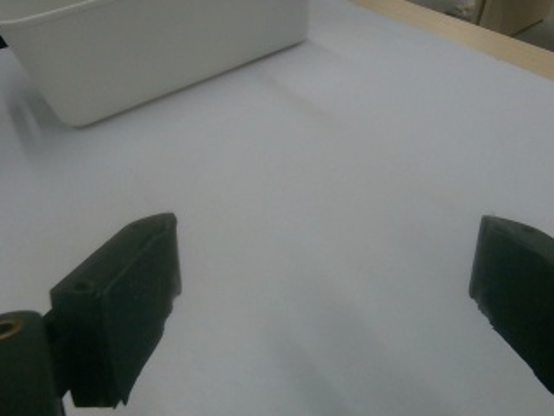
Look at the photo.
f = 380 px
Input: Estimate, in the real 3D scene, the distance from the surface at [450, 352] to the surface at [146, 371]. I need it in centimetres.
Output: The direct distance between the surface at [450, 352] and the surface at [146, 371] works out to 14.9 cm.
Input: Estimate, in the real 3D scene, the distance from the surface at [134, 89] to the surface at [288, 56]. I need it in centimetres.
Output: The direct distance between the surface at [134, 89] and the surface at [288, 56] works out to 15.6 cm.
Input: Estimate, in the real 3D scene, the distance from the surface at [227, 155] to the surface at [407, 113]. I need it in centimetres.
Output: The direct distance between the surface at [227, 155] and the surface at [407, 113] works out to 15.1 cm.
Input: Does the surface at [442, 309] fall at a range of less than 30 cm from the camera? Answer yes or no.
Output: yes
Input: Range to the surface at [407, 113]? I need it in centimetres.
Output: The depth of the surface at [407, 113] is 30.6 cm.
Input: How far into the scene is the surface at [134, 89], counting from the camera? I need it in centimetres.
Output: From the lens, the surface at [134, 89] is about 33.0 cm away.
